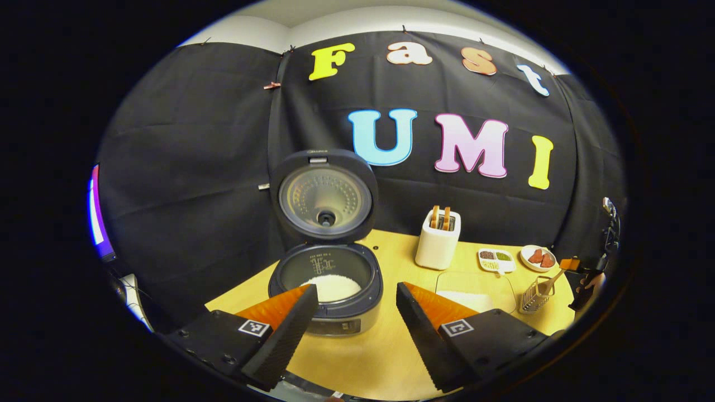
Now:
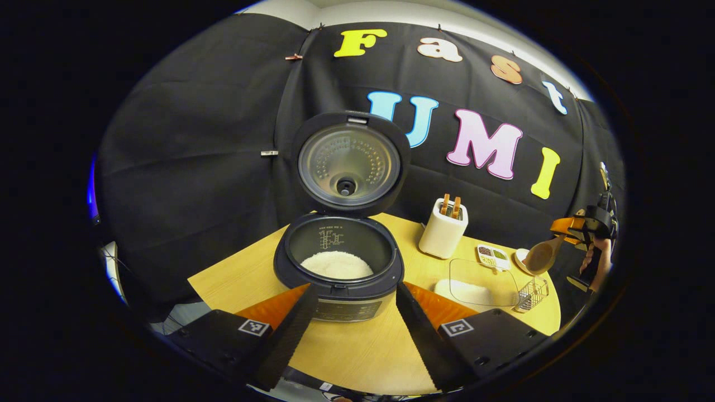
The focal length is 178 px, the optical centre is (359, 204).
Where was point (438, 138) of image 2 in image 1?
[423, 148]
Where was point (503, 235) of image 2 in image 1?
[507, 234]
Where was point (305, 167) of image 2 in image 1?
[286, 206]
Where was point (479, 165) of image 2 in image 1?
[469, 168]
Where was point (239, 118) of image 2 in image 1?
[231, 155]
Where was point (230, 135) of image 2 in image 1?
[226, 173]
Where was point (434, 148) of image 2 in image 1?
[421, 160]
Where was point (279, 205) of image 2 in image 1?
[284, 234]
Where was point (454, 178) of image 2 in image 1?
[446, 186]
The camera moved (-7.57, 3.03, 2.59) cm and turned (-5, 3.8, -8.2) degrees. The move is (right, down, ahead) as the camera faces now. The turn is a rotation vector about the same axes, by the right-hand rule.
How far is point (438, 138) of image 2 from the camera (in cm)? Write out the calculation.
In image 1: (423, 148)
Lens distortion: too large to triangulate
Depth by eye ~ 67.7 cm
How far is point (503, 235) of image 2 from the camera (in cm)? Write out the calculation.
In image 1: (507, 234)
Lens distortion: too large to triangulate
Depth by eye ~ 67.9 cm
